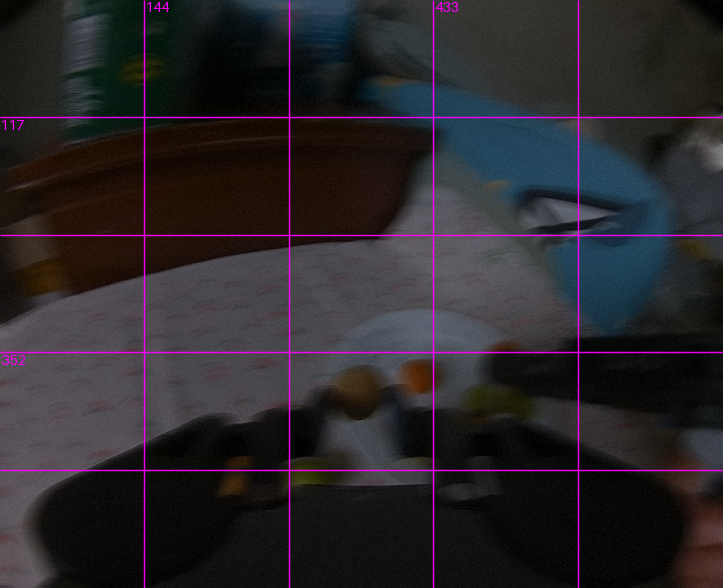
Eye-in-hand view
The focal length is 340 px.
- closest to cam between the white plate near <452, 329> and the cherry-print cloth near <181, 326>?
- The cherry-print cloth sits closer.
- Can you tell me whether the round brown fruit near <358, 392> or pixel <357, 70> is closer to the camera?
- The nearer one is the round brown fruit near <358, 392>.
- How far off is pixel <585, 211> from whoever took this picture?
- Close to 0.246m.
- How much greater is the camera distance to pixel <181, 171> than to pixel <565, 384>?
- About 0.170m further away.
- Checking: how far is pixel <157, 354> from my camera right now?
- It's roughly 0.262m from the lens.
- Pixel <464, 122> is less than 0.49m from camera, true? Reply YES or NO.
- YES.
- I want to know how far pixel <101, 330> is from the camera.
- I'd estimate 0.264m.
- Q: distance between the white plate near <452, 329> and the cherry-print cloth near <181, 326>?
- Just about 0.273m.
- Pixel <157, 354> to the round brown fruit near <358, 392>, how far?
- That's roughly 0.218m.
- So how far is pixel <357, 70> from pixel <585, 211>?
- Around 0.464m.
